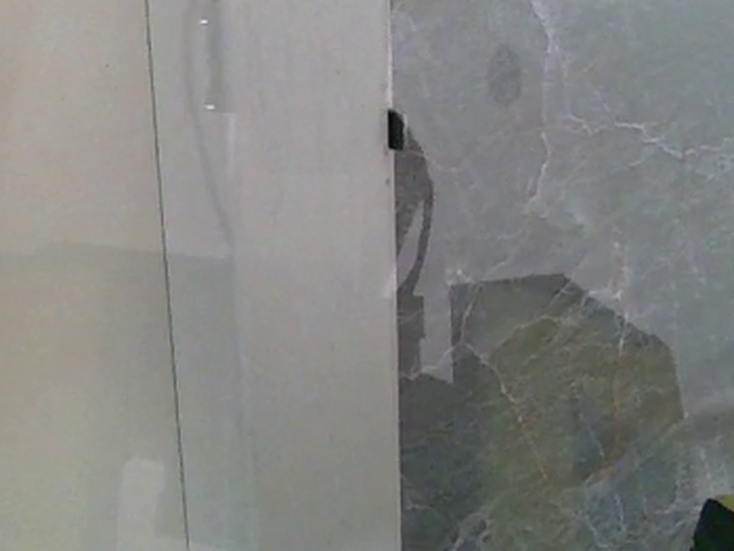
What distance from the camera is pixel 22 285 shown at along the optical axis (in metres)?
0.095

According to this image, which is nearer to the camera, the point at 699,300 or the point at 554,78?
the point at 554,78

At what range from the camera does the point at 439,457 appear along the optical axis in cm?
13.2

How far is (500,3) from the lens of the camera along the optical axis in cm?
12.1

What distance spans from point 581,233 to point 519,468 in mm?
40

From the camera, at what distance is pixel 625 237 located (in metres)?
0.143

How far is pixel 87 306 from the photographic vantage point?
99 mm

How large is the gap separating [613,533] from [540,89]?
8.2cm

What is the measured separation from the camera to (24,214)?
9.3 cm

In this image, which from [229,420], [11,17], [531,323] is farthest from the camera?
[531,323]

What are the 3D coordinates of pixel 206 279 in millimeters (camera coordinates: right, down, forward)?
(-21, 1, 106)

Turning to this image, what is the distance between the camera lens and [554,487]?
0.146 m

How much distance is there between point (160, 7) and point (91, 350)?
43 mm

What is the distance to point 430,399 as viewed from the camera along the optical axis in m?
0.129

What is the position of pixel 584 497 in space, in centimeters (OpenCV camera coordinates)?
(3.7, 3.9, 15.1)

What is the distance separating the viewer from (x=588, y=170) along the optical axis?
0.446ft

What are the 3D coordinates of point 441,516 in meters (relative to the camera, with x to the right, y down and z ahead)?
(0.011, 0.038, 0.135)

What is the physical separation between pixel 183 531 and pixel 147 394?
0.068 feet

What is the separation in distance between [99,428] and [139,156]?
35 millimetres

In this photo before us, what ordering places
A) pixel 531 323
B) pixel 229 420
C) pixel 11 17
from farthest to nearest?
pixel 531 323 → pixel 229 420 → pixel 11 17

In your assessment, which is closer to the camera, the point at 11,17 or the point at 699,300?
the point at 11,17

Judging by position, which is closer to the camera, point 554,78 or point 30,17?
point 30,17
